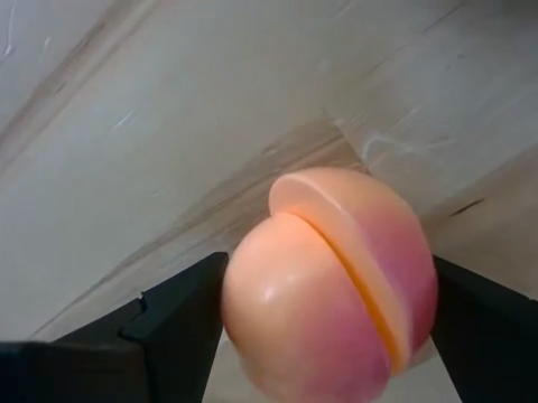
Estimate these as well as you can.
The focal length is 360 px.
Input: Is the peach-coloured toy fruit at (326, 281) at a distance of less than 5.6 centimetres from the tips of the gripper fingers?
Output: Yes
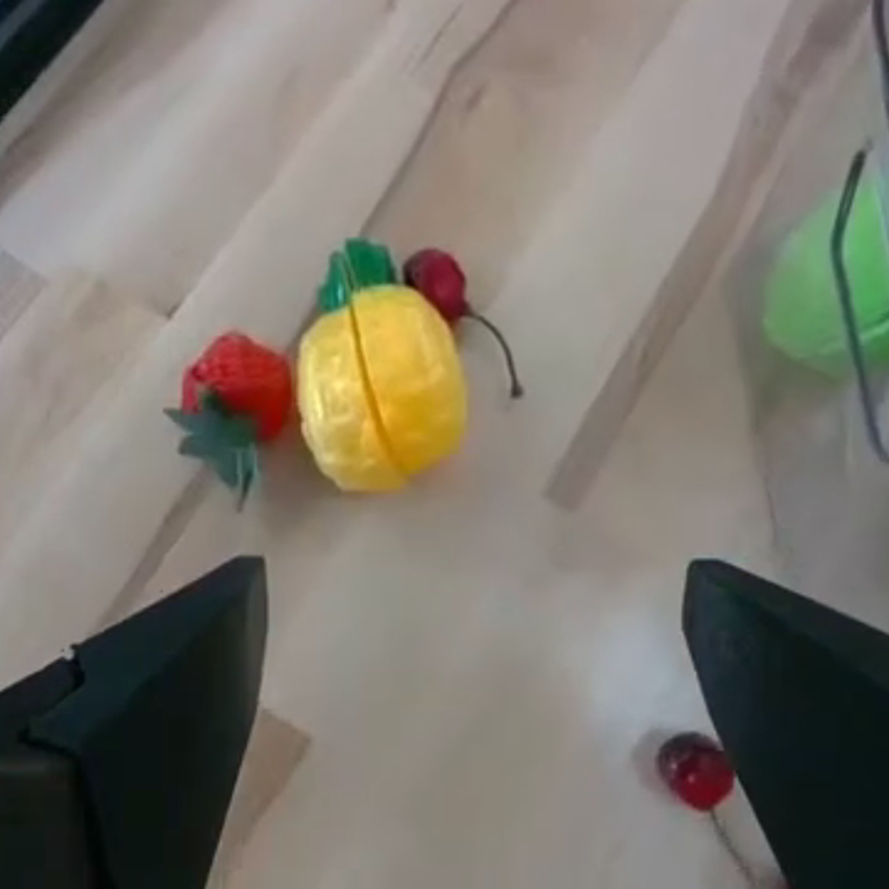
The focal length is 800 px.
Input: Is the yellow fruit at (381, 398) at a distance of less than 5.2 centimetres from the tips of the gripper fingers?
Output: No
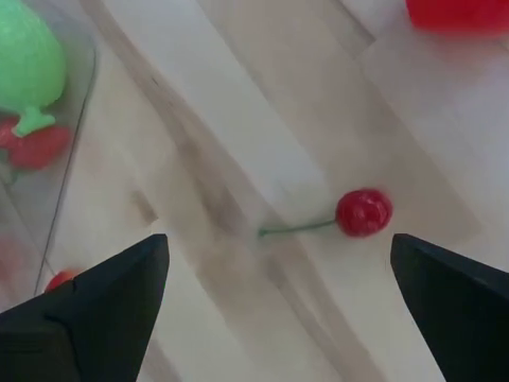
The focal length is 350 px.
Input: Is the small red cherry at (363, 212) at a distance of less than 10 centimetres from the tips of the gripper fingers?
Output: Yes
